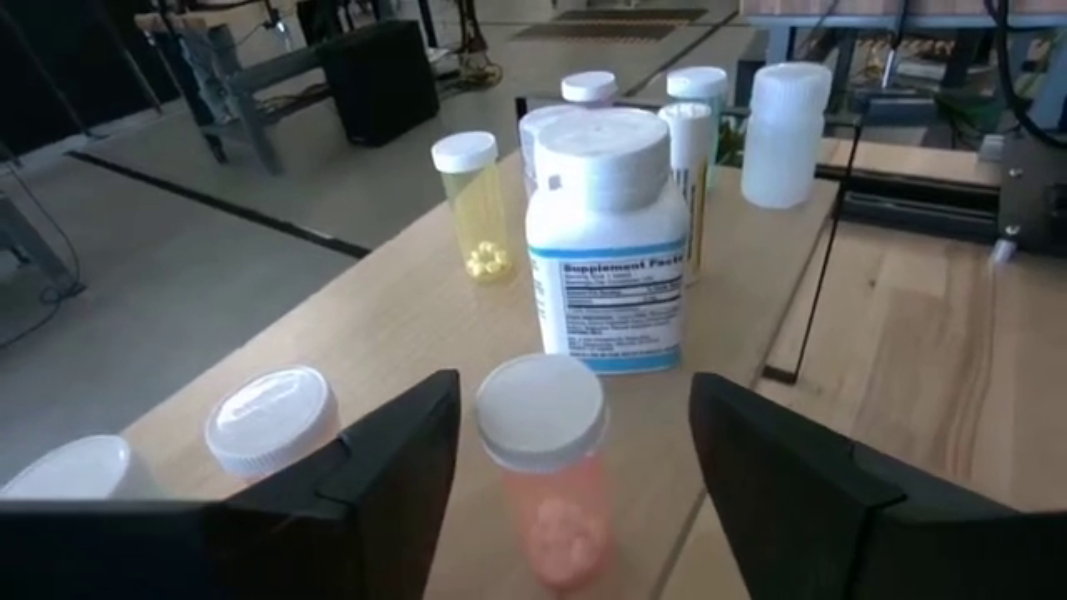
With the large white bottle near (791, 89) as the reference, the pink bottle near (542, 409) lies to the left in the picture.
the pink bottle near (542, 409) is the destination; in depth from the camera, the large white bottle near (791, 89) goes closer
Vertical direction in the photo, the pink bottle near (542, 409) to the large white bottle near (791, 89): up.
